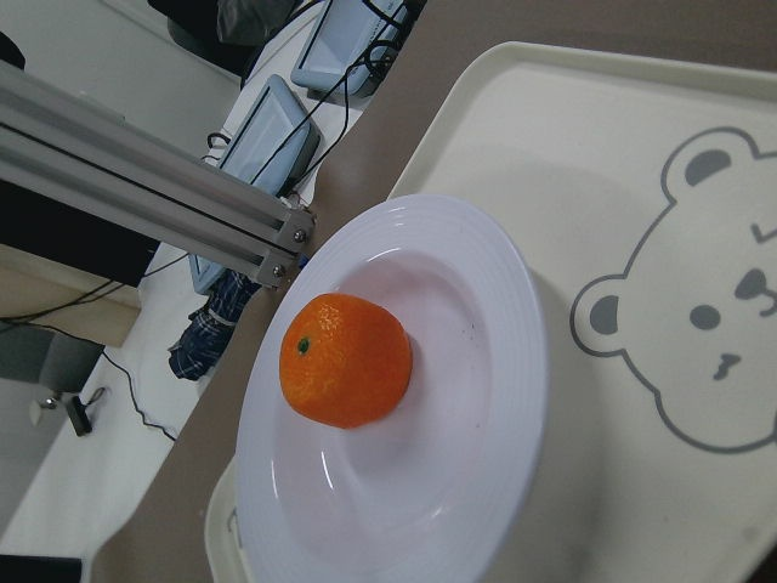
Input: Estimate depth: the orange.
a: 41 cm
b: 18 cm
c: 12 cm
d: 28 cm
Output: d
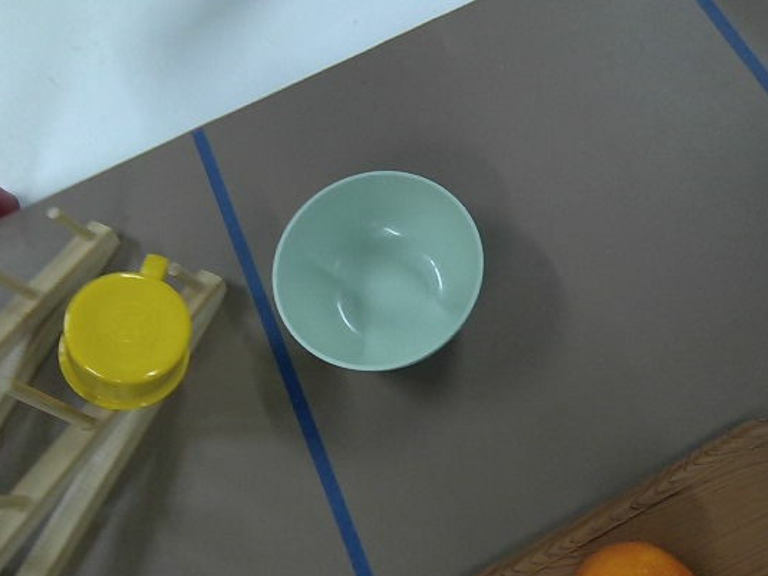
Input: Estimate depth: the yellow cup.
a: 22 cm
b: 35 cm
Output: b
